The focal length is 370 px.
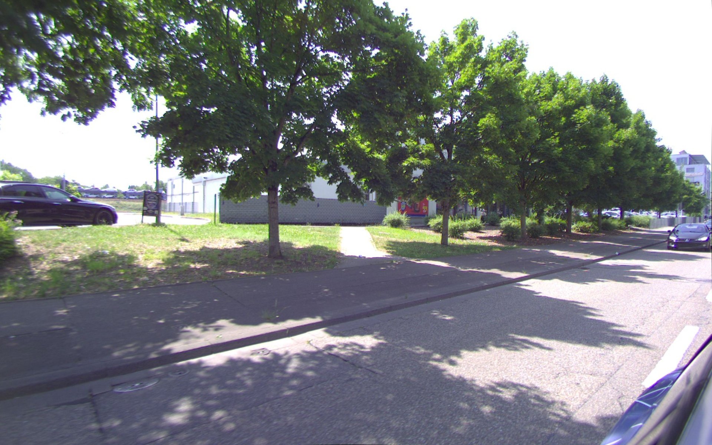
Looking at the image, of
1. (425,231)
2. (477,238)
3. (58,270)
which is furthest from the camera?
(425,231)

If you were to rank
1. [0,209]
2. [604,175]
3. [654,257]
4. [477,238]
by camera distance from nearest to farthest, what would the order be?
[0,209] → [654,257] → [477,238] → [604,175]

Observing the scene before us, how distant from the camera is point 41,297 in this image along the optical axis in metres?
5.54

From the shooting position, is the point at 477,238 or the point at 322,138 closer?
the point at 322,138

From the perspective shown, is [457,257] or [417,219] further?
[417,219]

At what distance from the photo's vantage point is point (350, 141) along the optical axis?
1275 cm

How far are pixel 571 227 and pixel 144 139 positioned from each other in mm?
33436

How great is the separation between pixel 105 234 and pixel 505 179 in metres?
14.4

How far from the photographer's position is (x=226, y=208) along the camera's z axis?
18.3 metres

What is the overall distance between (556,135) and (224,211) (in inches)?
655

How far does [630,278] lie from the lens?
9.75 m

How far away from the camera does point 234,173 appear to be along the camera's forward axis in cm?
1116

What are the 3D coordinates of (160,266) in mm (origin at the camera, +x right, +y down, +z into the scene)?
(-4218, 1032, 8146)

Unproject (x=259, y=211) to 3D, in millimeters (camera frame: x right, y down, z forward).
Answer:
(-4826, -354, 19334)

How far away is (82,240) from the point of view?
985 centimetres

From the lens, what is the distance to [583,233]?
85.2 feet

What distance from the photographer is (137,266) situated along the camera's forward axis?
26.0ft

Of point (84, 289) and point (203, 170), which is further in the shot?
point (203, 170)

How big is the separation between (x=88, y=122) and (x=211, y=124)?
468 centimetres

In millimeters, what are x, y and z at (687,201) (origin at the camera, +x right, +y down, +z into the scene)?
(51731, -2496, 56580)

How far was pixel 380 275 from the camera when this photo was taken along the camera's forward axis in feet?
27.6

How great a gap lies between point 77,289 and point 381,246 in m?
9.87

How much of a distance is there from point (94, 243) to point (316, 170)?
6637mm
